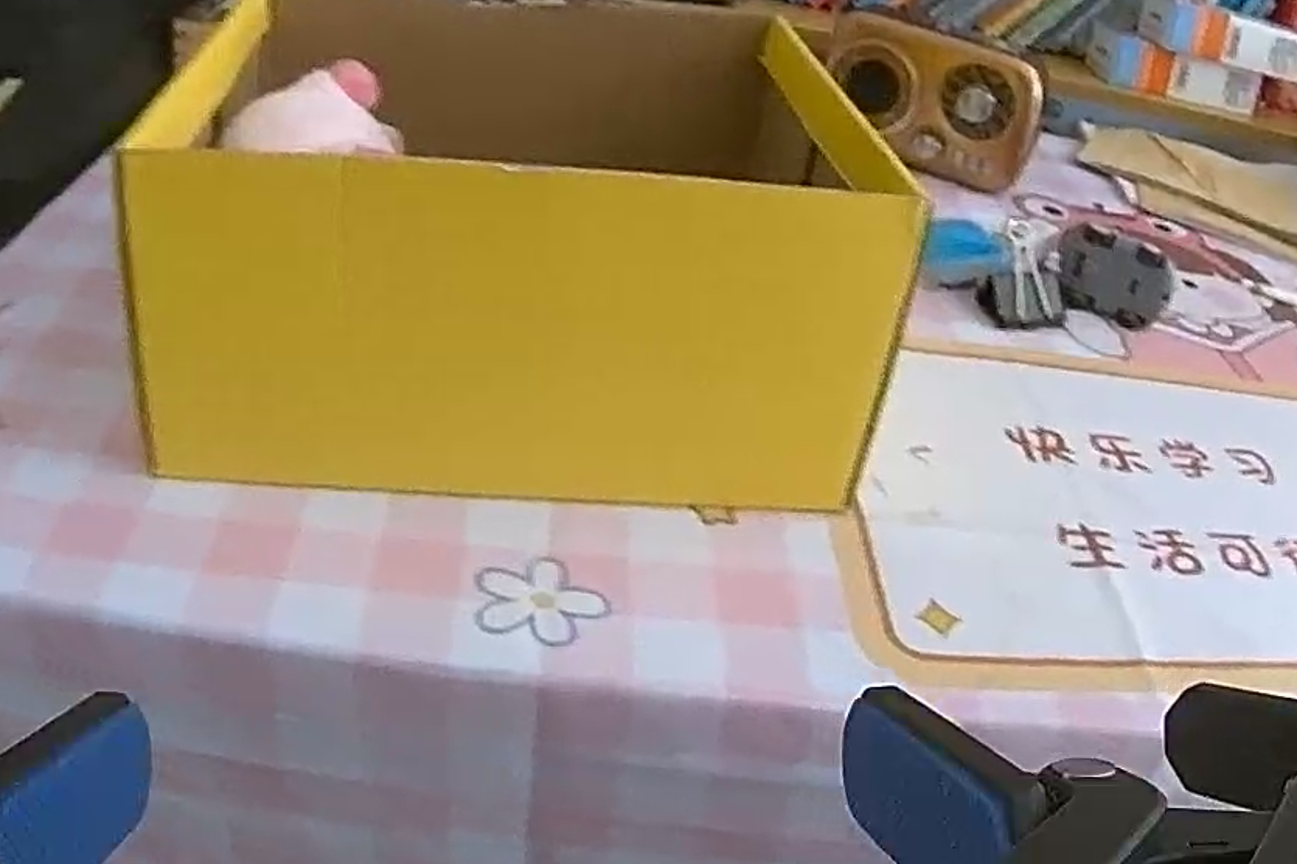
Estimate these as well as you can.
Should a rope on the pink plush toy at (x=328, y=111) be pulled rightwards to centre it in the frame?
Yes
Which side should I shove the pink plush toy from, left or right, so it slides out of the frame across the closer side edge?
Right
